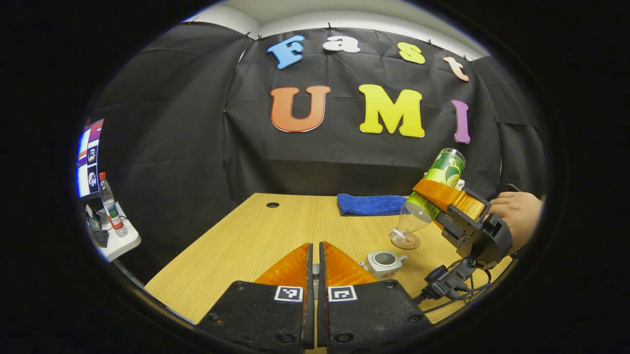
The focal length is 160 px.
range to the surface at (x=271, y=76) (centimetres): 69.7
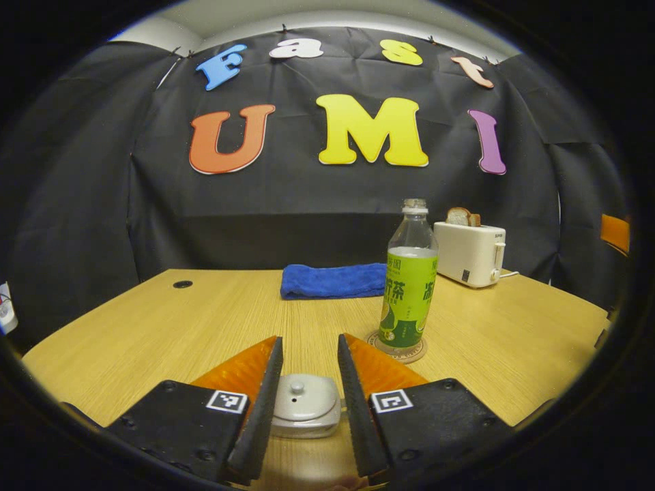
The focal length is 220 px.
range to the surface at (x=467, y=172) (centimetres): 56.0
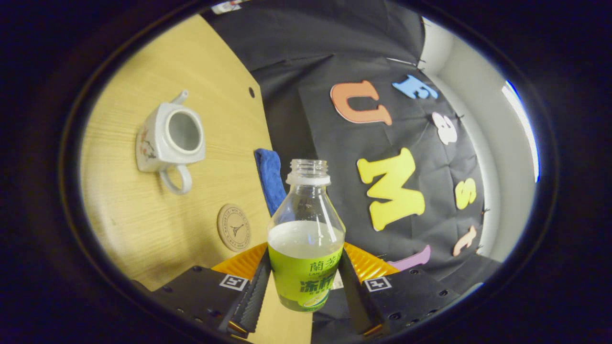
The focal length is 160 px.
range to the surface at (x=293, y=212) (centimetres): 10.7
